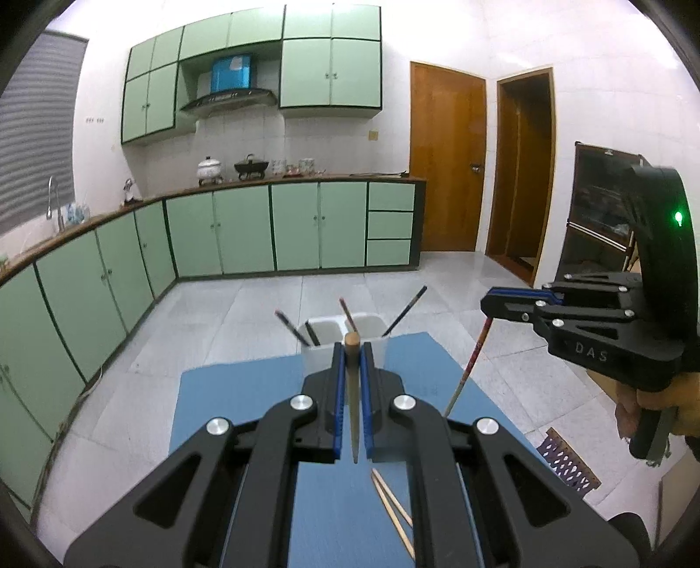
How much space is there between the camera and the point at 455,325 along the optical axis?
154.2 cm

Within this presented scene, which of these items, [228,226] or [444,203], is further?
[444,203]

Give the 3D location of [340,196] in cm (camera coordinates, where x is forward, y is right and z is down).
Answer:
(193.7, -8.6, -67.4)

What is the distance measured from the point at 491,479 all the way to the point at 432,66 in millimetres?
3044

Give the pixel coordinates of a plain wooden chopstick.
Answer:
(353, 402)

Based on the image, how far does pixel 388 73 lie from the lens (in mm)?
1949

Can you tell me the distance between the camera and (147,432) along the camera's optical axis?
0.747 metres

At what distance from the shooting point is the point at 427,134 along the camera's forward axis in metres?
2.273

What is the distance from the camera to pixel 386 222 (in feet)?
6.786

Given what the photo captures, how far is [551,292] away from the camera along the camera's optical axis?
0.485 feet

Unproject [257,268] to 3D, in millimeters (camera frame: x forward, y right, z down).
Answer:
(2107, -774, -150)

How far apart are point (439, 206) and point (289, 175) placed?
154.9 centimetres

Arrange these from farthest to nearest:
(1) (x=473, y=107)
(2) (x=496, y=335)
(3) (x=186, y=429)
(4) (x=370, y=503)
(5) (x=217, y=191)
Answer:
(1) (x=473, y=107) → (5) (x=217, y=191) → (2) (x=496, y=335) → (3) (x=186, y=429) → (4) (x=370, y=503)

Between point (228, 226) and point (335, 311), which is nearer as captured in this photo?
point (335, 311)

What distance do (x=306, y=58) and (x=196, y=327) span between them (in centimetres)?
209.2

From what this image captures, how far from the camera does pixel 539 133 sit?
212.3 centimetres

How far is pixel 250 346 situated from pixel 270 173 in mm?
1484

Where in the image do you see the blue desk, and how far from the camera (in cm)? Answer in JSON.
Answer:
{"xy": [228, 402], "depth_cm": 41.9}

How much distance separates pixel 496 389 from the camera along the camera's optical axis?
41.47 inches

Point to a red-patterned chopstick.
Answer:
(468,367)
